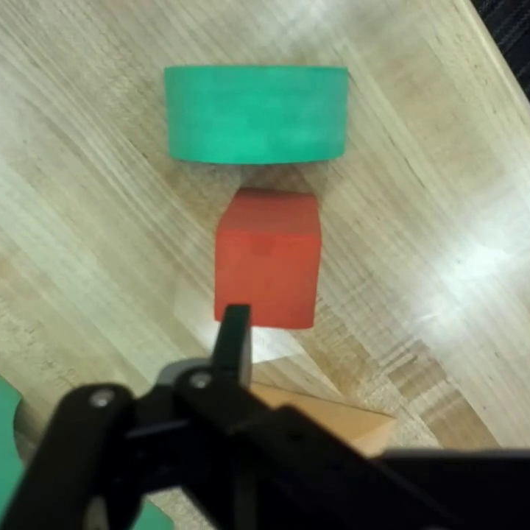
1. how long is the green half-round block at (255, 115) actually, not in the image
7.6 cm
2. How wide is the green half-round block at (255, 115), so I know how far to open the claw?
3.7 cm
3. what's the real distance the red block at (268, 241) to the green half-round block at (255, 115)
5.6 cm
